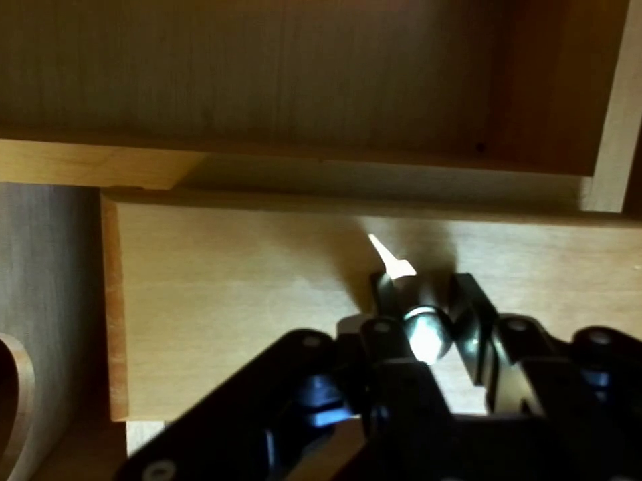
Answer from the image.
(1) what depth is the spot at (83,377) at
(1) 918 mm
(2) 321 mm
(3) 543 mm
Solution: (2)
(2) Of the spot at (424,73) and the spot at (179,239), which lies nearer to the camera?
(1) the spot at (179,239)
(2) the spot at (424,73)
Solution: (1)
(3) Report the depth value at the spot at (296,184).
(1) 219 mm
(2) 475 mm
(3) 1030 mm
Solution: (1)
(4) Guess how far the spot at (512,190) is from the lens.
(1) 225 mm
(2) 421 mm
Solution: (1)
